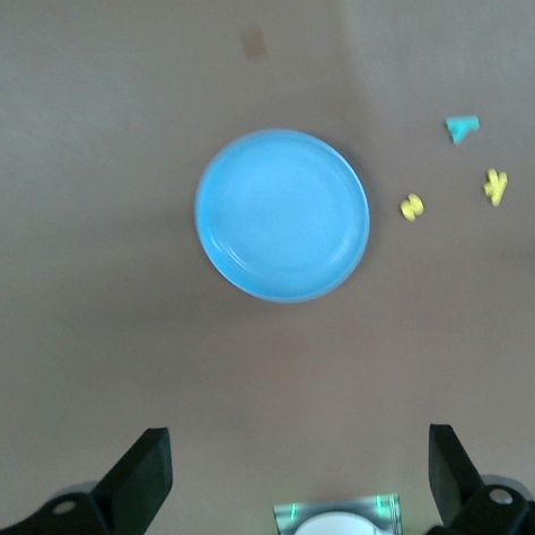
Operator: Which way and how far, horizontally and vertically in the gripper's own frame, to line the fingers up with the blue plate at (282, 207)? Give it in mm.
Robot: Go 46 mm left and 104 mm up.
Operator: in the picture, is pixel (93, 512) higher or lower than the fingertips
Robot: Pixel (93, 512) is lower in the picture.
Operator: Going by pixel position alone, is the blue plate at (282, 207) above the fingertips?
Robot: Yes.
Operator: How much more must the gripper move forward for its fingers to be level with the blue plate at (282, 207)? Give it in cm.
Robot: 36.1 cm ahead.
